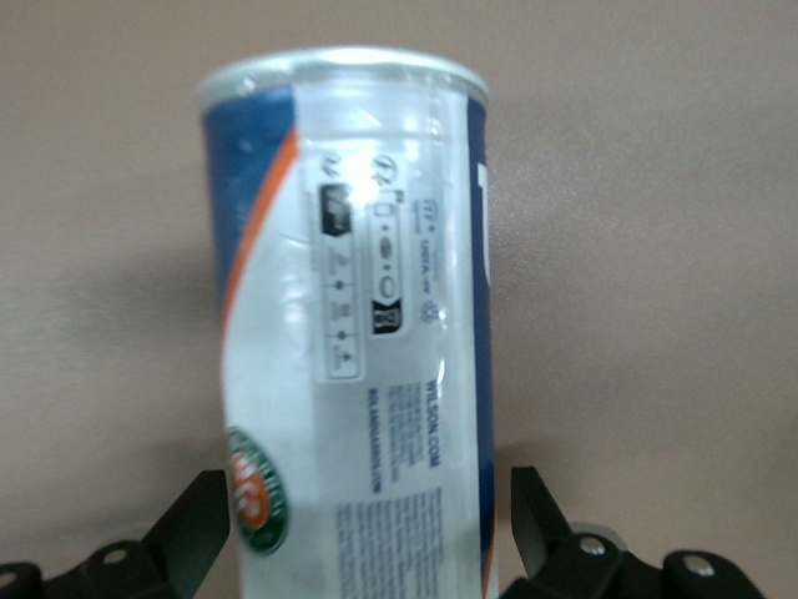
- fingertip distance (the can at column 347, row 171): 10.9 cm
